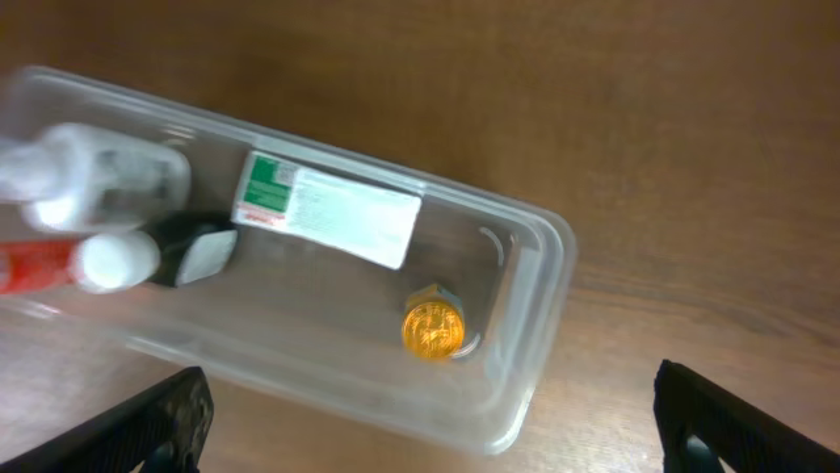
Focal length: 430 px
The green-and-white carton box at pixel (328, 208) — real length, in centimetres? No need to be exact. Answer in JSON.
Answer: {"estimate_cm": 12}
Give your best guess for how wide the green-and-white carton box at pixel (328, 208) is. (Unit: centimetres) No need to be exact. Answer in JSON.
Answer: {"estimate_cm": 5}
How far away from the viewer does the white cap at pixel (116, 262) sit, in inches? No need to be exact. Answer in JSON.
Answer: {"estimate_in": 8}
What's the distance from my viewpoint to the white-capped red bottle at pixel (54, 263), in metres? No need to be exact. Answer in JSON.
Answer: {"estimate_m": 0.24}
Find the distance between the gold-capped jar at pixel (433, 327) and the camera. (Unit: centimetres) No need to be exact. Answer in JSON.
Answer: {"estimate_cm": 27}
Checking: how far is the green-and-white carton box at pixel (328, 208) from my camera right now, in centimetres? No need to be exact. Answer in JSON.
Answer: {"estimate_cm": 29}
